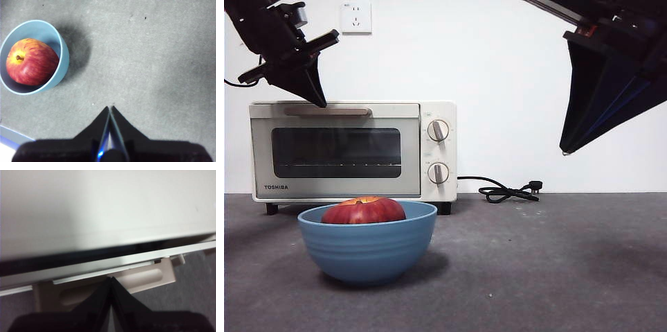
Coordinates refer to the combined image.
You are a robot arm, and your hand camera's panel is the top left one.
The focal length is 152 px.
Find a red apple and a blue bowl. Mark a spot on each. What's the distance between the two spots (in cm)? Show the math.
Red apple: pixel (32, 61), depth: about 22.0 cm
Blue bowl: pixel (62, 54), depth: about 22.4 cm
Gap in the image plane: about 4.3 cm
Depth gap = 22.4 - 22.0 = 0.4 cm
Total distance = sqrt(gap in the image plane^2 + depth gap^2) = sqrt(4.3^2 + 0.4^2) = 4.3 cm
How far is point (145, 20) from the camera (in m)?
0.256
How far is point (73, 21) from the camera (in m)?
0.292
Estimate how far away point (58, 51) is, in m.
0.286
